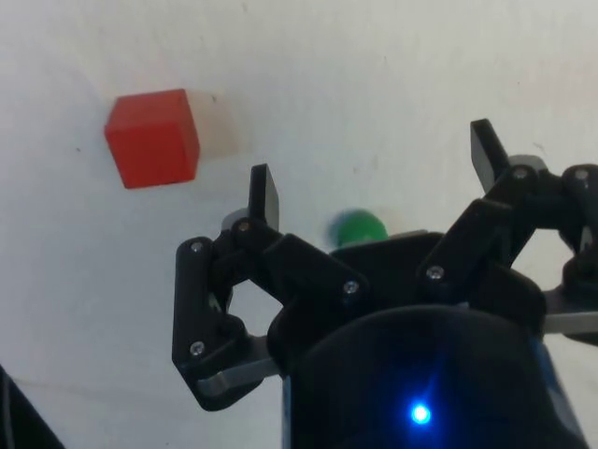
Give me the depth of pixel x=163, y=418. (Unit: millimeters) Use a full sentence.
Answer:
From the viewpoint of this photo, pixel x=163, y=418 is 659 mm away.
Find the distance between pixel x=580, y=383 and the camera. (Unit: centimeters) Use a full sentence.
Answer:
Along the camera's viewing axis, pixel x=580, y=383 is 66 cm out.
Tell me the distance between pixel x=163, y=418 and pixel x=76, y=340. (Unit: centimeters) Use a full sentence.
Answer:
Going straight from pixel x=163, y=418 to pixel x=76, y=340 covers 15 cm.
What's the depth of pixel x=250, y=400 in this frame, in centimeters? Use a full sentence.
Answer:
The camera sees pixel x=250, y=400 at a depth of 65 cm.
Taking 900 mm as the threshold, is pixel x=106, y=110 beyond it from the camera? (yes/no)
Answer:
no
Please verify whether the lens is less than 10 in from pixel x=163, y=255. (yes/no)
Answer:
no
